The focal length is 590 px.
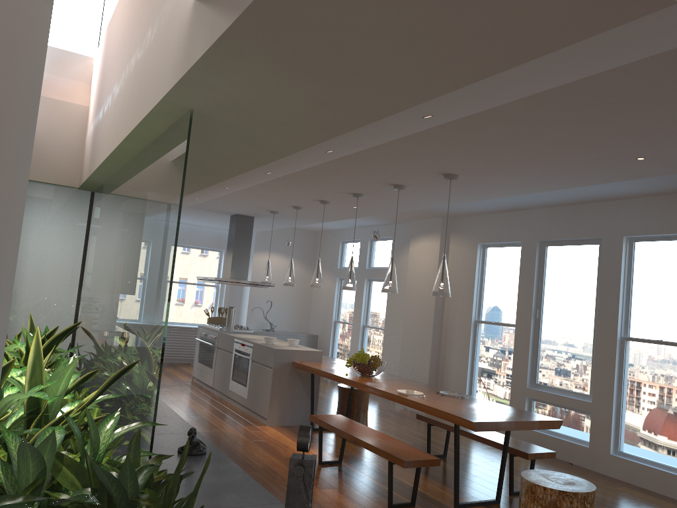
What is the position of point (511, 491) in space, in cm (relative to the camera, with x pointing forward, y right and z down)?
(472, 139, 191)

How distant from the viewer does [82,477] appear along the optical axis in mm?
2121

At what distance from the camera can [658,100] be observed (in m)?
2.81

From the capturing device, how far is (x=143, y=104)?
10.2 feet

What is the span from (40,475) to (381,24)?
5.95 ft

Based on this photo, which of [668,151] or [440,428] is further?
[440,428]

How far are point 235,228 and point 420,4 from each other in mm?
7105

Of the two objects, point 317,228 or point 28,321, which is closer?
point 28,321

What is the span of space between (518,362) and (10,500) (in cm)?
593

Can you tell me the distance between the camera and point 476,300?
758cm

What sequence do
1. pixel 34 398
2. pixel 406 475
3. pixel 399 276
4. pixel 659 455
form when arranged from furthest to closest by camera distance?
pixel 399 276, pixel 659 455, pixel 406 475, pixel 34 398

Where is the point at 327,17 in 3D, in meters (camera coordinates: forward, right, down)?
(1.76, -0.03, -0.71)

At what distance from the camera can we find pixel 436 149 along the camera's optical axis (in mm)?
4058

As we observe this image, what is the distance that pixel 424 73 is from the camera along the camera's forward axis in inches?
83.2

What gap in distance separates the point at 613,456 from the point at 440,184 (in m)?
3.13

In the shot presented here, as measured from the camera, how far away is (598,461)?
5.76 metres

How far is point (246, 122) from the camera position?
294 cm

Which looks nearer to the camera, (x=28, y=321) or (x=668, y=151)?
(x=668, y=151)

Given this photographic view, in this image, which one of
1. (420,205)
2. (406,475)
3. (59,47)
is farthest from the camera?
(59,47)

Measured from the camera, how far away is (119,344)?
3649 millimetres

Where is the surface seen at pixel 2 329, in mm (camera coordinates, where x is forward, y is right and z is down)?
(1812, -1039, 234)

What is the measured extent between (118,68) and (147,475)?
3.12m

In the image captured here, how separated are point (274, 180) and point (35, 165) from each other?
227cm
